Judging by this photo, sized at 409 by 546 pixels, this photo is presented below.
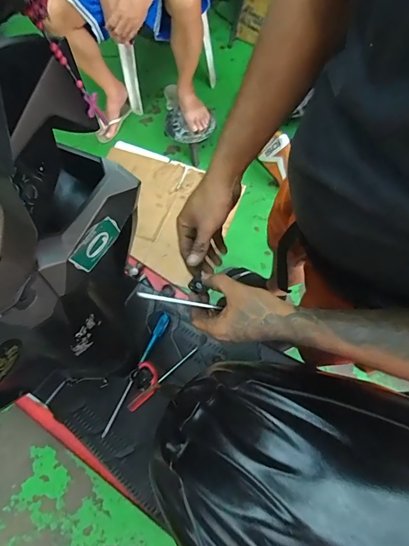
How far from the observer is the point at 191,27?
1161 mm

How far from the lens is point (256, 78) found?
408 mm

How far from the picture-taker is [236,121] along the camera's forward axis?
1.405ft

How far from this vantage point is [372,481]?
328 mm

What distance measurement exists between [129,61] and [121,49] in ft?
0.160

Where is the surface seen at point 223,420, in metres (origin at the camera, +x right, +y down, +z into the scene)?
(0.020, 0.158, 0.375)

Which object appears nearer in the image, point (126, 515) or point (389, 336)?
point (389, 336)

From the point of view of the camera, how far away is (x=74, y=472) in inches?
45.15

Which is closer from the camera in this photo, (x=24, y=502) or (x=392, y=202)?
(x=392, y=202)

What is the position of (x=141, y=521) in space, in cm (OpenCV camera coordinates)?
(-19.7, 78.4, 109.7)

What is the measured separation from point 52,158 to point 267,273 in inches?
40.85

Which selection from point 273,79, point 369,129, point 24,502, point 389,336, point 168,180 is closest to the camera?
point 369,129

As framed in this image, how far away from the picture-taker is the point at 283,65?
1.327ft

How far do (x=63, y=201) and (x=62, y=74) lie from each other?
21.1cm

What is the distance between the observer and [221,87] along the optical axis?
171.8 cm

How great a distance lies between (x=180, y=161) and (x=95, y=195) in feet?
3.856

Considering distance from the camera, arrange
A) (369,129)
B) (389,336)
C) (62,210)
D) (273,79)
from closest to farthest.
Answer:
(369,129) → (389,336) → (273,79) → (62,210)

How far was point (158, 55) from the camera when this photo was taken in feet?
5.410

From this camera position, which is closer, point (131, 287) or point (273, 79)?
point (273, 79)

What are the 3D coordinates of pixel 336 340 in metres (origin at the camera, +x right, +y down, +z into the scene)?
(0.147, 0.075, 0.390)

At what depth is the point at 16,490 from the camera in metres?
1.162

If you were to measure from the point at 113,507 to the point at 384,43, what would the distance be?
132.2cm

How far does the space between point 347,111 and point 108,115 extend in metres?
1.491
